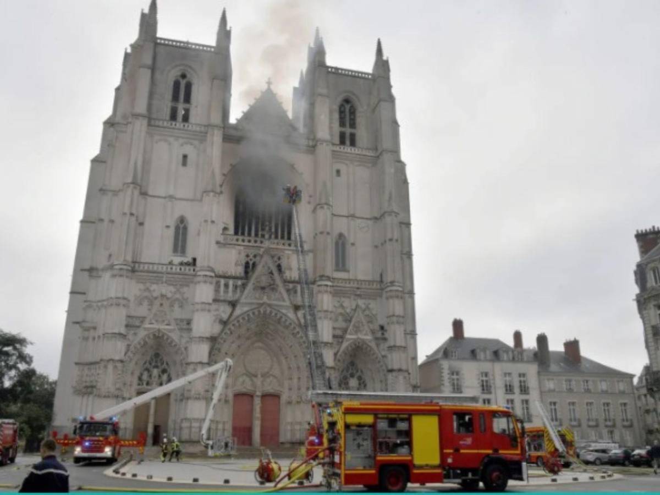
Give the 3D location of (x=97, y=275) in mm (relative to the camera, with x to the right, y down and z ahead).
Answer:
(-13068, 1589, 31922)

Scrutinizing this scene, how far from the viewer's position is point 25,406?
45.0 meters

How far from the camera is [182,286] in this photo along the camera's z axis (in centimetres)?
3234

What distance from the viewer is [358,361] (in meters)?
33.9

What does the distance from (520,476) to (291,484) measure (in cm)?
546

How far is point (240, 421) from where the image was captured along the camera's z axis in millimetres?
31719

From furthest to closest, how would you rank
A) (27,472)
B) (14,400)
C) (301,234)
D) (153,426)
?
1. (14,400)
2. (301,234)
3. (153,426)
4. (27,472)

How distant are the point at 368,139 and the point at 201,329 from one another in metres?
18.4

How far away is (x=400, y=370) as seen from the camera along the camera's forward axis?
107 ft

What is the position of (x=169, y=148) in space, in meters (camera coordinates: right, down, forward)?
(-10.01, -6.20, 35.53)

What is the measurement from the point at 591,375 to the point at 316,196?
94.9 feet

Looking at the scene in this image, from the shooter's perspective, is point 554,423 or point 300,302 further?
point 554,423

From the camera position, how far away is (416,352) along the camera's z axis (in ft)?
114

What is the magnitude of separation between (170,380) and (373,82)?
25026 mm

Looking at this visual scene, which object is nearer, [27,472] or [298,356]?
[27,472]

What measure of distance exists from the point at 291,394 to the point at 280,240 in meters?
9.33

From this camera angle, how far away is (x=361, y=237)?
37.3m

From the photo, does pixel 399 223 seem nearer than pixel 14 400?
Yes

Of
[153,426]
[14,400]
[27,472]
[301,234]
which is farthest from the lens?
[14,400]

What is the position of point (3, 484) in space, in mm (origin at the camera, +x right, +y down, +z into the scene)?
(-7471, 5432, 13023)

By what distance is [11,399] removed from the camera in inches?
1732

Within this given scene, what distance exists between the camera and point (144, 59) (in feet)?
117

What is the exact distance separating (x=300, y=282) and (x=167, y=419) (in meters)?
10.5
